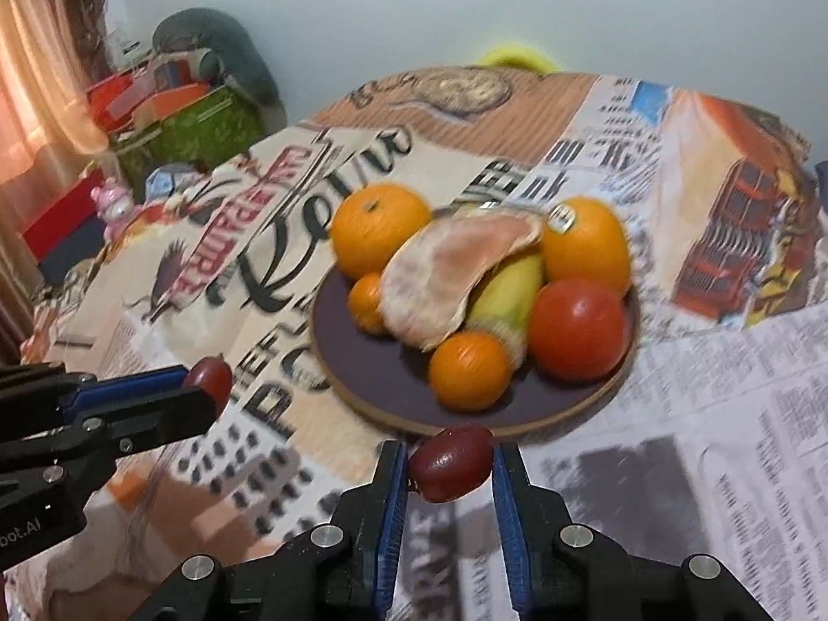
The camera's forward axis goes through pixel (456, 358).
Question: Tell me the coordinates of the banana in the camera's frame of reference, where the axes are x right, y forward, z up, in inches.
Answer: (1.1, 8.3, 1.0)

Question: Camera-frame coordinates of the peeled pomelo segment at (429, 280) (x right, y forward, z up), in inches?
Answer: (-0.3, 8.0, 1.4)

